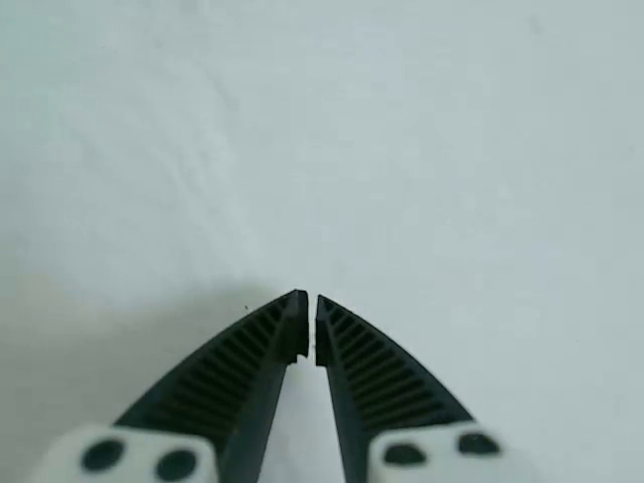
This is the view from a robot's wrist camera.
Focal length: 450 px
- Need depth of the point at 532,431 from the camera.
- 147 mm
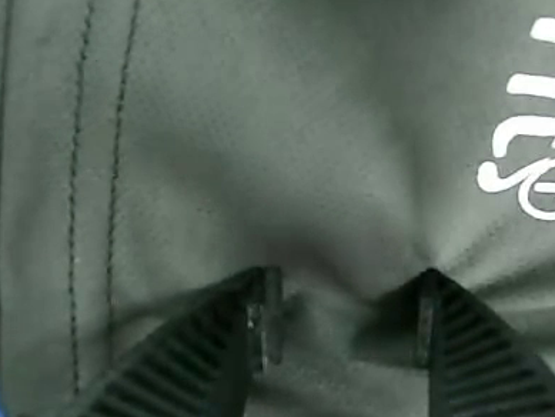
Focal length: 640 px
- Need depth of the point at 505,294 from the camera.
- 121 mm
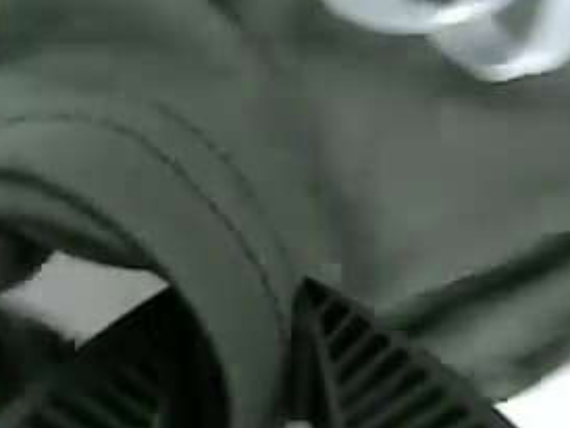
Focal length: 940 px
- Need depth of the point at 500,260 from the camera.
- 200 mm
